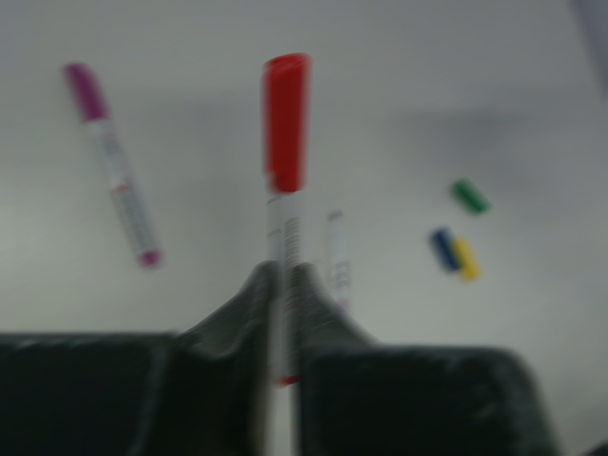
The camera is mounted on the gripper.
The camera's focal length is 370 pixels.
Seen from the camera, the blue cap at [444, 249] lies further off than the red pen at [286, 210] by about 0.210 m.
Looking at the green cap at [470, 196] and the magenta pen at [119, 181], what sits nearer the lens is the magenta pen.
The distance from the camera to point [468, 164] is 0.393 m.
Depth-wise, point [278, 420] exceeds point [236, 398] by 0.177 m.
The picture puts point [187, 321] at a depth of 0.238 m.
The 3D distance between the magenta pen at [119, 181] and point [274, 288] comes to 0.148 m.
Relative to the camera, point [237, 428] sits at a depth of 0.072 m.
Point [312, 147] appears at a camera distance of 0.314 m.
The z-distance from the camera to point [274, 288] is 0.146 m.
